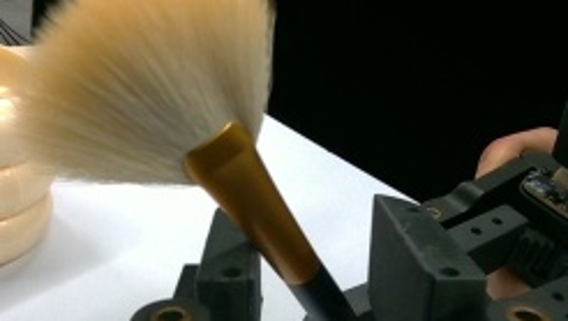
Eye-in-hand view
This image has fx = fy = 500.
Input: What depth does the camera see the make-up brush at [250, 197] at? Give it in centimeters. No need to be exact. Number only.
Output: 7
